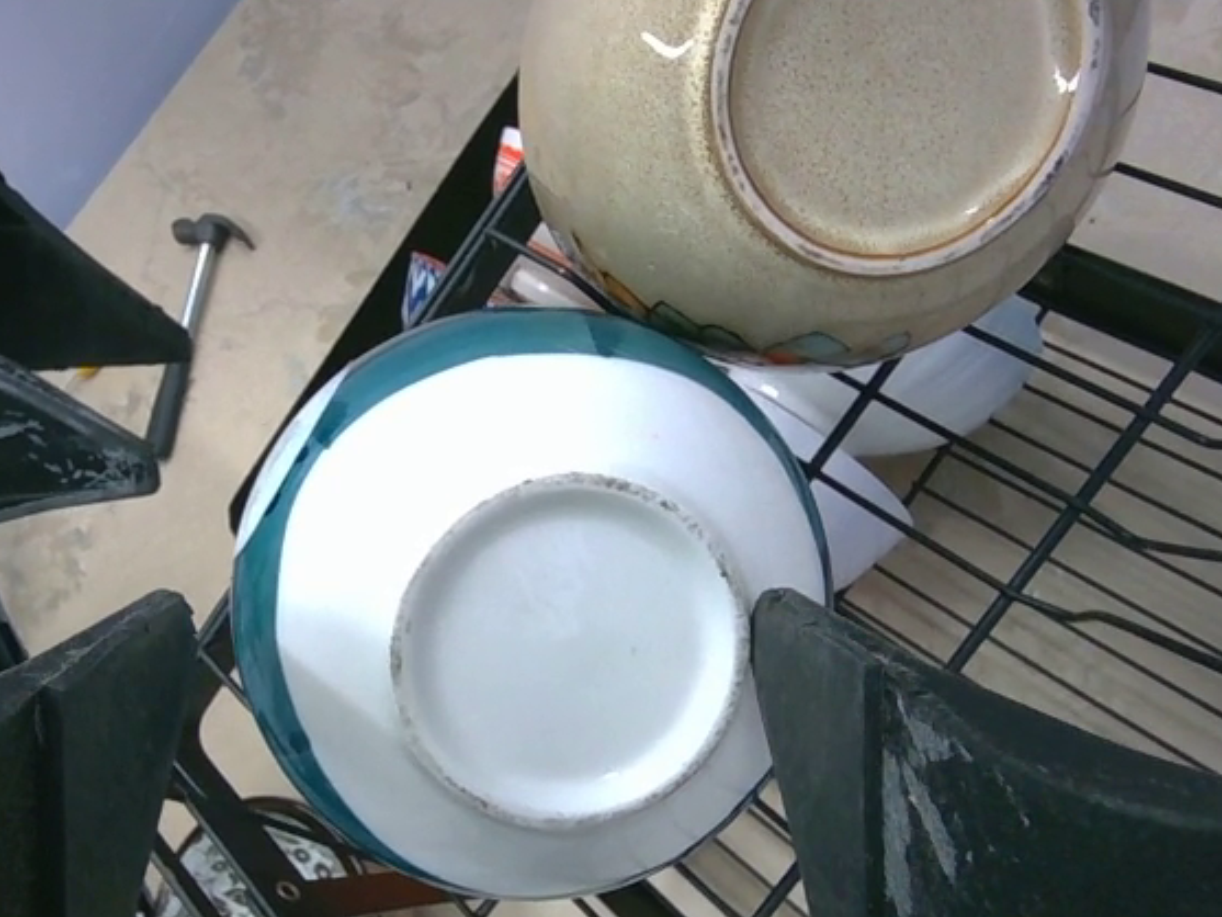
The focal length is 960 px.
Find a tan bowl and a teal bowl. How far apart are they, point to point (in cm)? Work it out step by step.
Tan bowl: at (826, 143), depth ≈ 15.3 cm
Teal bowl: at (534, 606), depth ≈ 14.4 cm
Gap in the image plane ≈ 8.8 cm
Depth gap = 15.3 - 14.4 = 0.9 cm
Distance = sqrt(gap in the image plane^2 + depth gap^2) = sqrt(8.8^2 + 0.9^2) = 8.8 cm
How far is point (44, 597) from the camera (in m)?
0.629
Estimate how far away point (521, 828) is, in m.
0.148
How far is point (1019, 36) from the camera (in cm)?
14.5
